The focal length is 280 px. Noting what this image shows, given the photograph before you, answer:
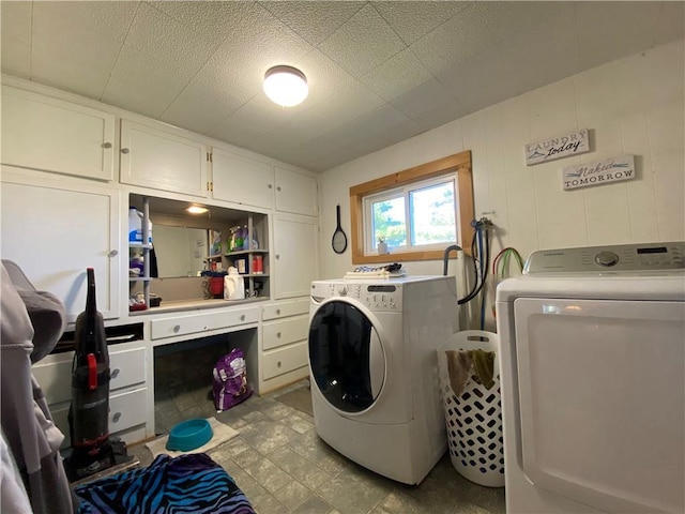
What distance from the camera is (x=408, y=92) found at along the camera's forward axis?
1782 mm

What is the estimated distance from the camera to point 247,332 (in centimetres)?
258

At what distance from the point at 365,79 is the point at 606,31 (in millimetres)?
1173

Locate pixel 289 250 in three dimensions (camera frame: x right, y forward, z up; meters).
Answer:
(-0.54, 2.82, 0.07)

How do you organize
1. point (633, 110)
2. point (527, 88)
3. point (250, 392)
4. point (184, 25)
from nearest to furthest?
point (184, 25) < point (633, 110) < point (527, 88) < point (250, 392)

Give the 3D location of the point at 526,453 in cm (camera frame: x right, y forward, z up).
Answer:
(57, 86, -61)

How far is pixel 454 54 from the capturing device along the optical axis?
4.81 feet

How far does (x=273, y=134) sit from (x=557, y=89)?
6.41ft

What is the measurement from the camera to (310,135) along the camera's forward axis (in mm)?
2287

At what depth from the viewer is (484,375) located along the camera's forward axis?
134 centimetres

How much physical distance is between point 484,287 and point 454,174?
2.98 feet

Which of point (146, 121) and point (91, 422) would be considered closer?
point (91, 422)

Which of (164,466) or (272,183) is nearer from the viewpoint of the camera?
(164,466)

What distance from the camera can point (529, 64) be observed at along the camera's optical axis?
1.56m

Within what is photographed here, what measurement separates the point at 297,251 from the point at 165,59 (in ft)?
5.89

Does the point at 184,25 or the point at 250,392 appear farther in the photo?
the point at 250,392

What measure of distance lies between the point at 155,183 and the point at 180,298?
1.12 metres

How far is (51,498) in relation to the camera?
762 millimetres

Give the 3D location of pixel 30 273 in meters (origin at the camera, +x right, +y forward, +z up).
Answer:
(-1.69, 1.50, -0.09)

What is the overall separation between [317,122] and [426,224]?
3.97 feet

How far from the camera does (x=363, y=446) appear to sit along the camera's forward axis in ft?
4.66

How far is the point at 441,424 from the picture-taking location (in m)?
1.54

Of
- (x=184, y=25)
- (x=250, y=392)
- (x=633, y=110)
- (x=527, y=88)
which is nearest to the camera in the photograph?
(x=184, y=25)
